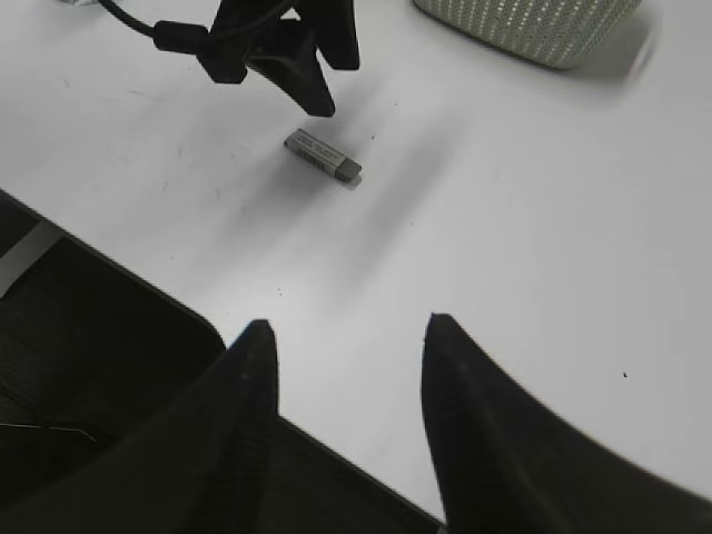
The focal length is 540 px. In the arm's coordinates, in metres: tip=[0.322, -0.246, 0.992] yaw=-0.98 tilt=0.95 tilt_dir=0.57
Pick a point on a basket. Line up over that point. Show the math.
Basket: at (554, 33)
Where the gripper would land: (337, 482)
Error right in the picture ≈ 0.171 m
Error up in the picture ≈ 0.323 m
Picture right, in the arm's axes = (cos(yaw), sin(yaw)) = (cos(-0.98), sin(-0.98)) = (0.557, -0.830)
Picture up, in the arm's axes = (-sin(yaw), cos(yaw)) = (0.830, 0.557)
Move = error right × picture right + error up × picture up = 0.171 × (0.557, -0.830) + 0.323 × (0.830, 0.557) = (0.363, 0.038) m
Goal = tip + move = (0.322, -0.246) + (0.363, 0.038) = (0.685, -0.208) m
Length of the move = √(0.363² + 0.038²) = 0.365 m
Lined up before moving (within 0.02 m)? 0.365 ≥ 0.02, so no
